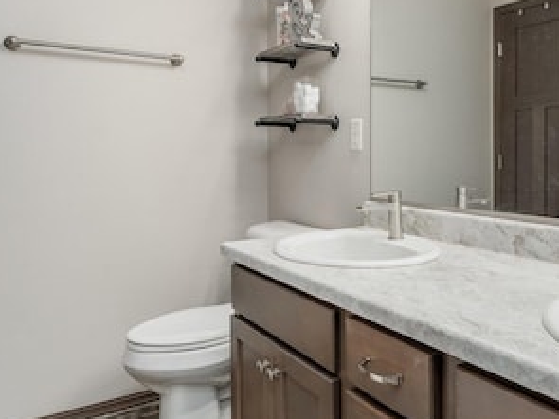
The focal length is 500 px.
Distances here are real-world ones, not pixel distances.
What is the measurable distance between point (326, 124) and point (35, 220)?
47.2 inches

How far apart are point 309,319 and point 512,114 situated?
825 mm

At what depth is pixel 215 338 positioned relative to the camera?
1.88 m

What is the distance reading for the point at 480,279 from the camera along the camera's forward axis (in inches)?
43.4

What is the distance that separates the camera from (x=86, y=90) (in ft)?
7.22

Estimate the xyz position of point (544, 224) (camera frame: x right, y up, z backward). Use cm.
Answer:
(71, -4, -125)

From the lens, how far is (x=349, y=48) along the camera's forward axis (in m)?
1.95

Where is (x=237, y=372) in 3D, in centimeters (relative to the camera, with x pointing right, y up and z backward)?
(-11, -48, -164)

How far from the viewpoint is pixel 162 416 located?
202 centimetres

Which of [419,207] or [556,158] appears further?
[419,207]

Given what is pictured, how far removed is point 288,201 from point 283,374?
3.85 ft

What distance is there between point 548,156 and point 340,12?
1.08 meters

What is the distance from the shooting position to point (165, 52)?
230 cm

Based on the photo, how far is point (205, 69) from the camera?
238 cm

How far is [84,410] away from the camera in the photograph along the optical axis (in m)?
2.34

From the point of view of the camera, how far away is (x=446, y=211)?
1594 mm

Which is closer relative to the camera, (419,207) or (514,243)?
(514,243)

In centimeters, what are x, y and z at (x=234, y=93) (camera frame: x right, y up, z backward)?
(-20, 57, -246)

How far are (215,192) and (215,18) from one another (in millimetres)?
817

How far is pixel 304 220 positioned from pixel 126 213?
0.75m

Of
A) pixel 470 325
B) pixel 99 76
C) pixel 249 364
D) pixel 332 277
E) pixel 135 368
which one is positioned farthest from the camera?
pixel 99 76

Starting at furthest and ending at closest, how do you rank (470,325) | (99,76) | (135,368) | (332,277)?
(99,76) → (135,368) → (332,277) → (470,325)

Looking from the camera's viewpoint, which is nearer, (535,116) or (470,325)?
(470,325)
